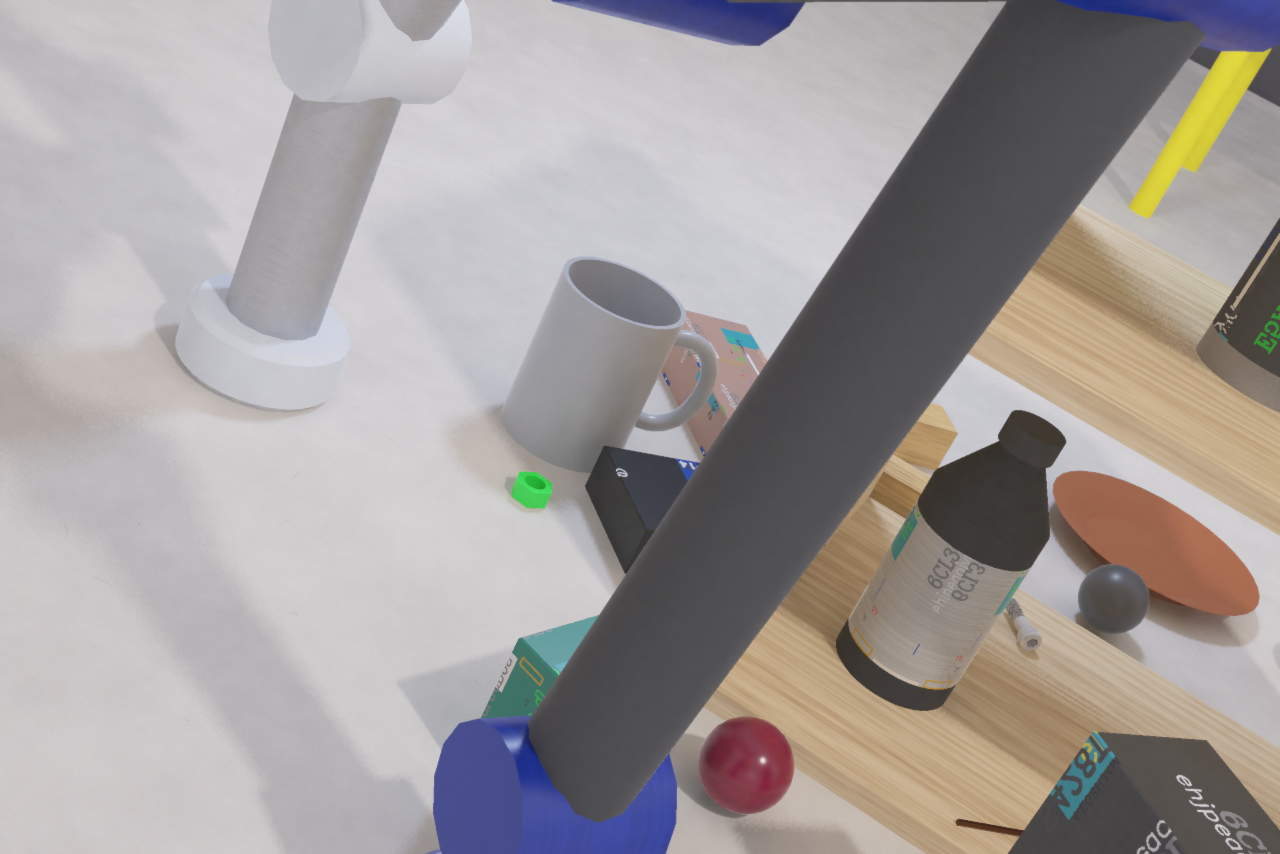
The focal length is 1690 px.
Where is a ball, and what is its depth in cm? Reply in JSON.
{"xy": [1113, 599], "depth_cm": 102.6}
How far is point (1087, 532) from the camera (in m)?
1.157
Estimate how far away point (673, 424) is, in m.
0.987
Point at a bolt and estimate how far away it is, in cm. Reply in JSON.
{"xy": [1023, 627], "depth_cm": 96.8}
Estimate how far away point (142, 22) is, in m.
1.251
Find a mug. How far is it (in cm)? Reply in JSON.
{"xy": [600, 365], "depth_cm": 92.1}
